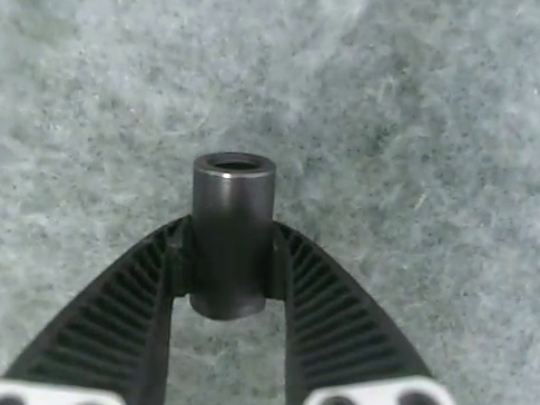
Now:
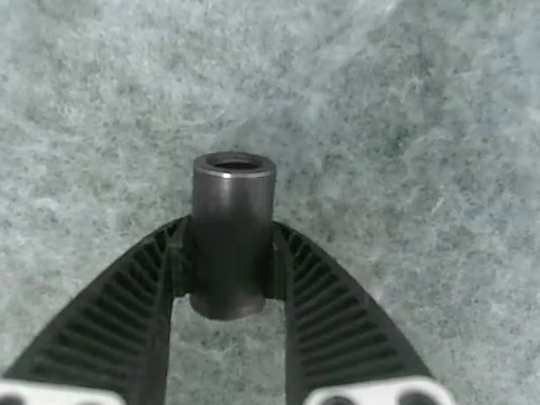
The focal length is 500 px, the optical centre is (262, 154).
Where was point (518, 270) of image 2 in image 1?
[505, 262]
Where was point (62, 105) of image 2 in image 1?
[47, 122]
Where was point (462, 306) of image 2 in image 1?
[451, 300]
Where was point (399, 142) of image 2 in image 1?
[379, 142]
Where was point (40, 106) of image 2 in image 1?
[25, 125]
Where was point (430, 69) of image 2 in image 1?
[405, 68]
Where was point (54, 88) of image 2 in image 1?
[38, 107]
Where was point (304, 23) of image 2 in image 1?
[278, 31]
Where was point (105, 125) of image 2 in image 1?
[90, 140]
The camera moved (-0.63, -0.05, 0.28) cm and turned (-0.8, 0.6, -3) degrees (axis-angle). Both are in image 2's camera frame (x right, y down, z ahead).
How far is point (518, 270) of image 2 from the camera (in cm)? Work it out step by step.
Same point in image 1: (505, 262)
Lens distortion: small
Without the rotation = (505, 262) rotated by (0.8, -0.6, 3) degrees = (492, 267)
Parallax in x = 492 - 518 = -26 px
Pixels from centre = 492 - 262 = 230 px
Depth = (focal length · move right - pixels from centre · move ahead) / parallax = (500 · (-0.63) - 230 · 0.28) / (-26) = (-315 - 64.4) / (-26) = -379.4 / (-26) = 14.6 cm
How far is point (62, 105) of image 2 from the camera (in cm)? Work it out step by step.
Same point in image 1: (47, 122)
Lens distortion: small
Without the rotation = (47, 122) rotated by (0.8, -0.6, 3) degrees = (43, 103)
Parallax in x = 43 - 62 = -19 px
Pixels from centre = 43 - 262 = -219 px
Depth = (focal length · move right - pixels from centre · move ahead) / parallax = (500 · (-0.63) - (-219) · 0.28) / (-19) = (-315 - (-61.32)) / (-19) = -253.68 / (-19) = 13.4 cm
